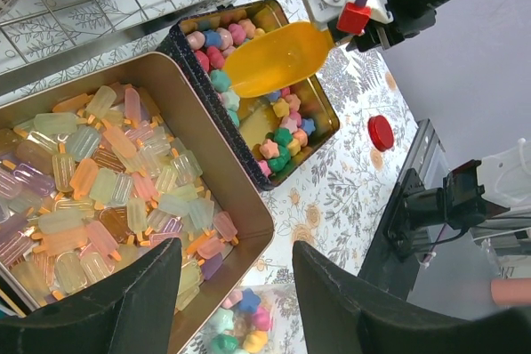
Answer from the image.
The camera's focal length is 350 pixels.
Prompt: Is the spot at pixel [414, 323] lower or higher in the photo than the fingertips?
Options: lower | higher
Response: lower

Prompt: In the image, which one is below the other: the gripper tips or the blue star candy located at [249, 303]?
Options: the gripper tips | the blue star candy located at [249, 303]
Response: the blue star candy located at [249, 303]

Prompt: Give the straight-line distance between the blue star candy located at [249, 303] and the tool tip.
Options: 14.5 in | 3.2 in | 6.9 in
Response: 6.9 in

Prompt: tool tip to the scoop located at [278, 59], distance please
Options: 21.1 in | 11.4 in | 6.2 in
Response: 11.4 in

